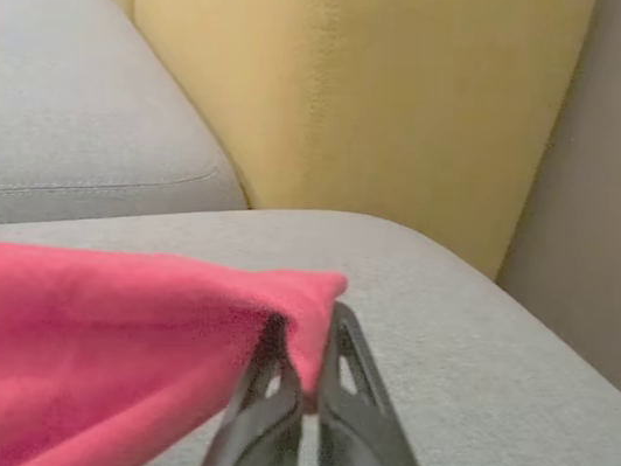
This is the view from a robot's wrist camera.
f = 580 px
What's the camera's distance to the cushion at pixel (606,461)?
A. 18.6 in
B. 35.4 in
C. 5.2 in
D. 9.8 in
D. 9.8 in
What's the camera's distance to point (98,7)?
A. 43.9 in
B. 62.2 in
A. 43.9 in
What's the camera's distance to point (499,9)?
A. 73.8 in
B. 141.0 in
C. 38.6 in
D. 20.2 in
D. 20.2 in
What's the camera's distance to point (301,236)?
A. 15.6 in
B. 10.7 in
A. 15.6 in
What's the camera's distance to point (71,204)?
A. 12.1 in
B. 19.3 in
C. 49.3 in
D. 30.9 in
B. 19.3 in
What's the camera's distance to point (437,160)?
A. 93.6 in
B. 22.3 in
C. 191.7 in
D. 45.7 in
B. 22.3 in
